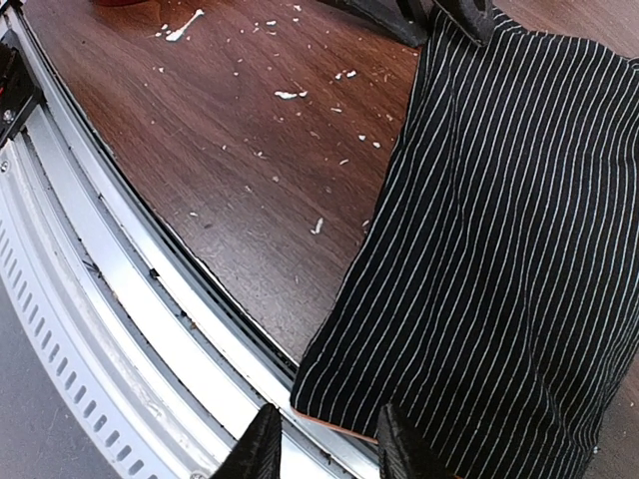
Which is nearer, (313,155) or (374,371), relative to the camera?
(374,371)

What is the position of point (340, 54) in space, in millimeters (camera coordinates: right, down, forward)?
(9, -101, 170)

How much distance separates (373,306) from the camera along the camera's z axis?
142mm

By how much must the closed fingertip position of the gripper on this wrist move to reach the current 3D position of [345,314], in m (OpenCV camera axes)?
(0.008, -0.021, 0.054)

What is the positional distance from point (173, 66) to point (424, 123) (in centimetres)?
15.8

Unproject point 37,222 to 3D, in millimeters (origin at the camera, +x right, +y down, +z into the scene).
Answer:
(-200, -10, 178)

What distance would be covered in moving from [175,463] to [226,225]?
133 mm

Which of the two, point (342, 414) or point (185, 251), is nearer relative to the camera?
point (342, 414)

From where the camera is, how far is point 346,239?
154 millimetres

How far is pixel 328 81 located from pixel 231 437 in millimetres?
190

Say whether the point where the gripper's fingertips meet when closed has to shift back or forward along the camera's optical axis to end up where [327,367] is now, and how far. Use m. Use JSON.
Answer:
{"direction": "forward", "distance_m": 0.046}

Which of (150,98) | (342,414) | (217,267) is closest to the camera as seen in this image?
(342,414)

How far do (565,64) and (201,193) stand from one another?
218mm

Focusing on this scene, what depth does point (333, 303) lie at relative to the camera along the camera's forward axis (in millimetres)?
149

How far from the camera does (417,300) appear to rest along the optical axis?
0.14 meters

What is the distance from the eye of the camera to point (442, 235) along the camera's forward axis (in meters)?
0.14

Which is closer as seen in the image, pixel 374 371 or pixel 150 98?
pixel 374 371

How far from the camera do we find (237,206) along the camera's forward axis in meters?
0.16

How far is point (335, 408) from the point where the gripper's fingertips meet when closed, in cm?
4.3

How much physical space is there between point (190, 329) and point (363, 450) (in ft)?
0.34

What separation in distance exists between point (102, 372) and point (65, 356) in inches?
1.35

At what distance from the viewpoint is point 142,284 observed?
0.536ft

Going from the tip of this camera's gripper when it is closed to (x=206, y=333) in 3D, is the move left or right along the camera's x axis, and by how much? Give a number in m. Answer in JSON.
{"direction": "left", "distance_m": 0.059}

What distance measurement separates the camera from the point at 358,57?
0.17 m

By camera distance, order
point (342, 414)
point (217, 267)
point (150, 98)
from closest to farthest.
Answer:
point (342, 414), point (217, 267), point (150, 98)

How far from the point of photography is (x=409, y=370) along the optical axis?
13.0 cm

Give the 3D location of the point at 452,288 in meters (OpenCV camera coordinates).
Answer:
(0.054, 0.022, 0.134)
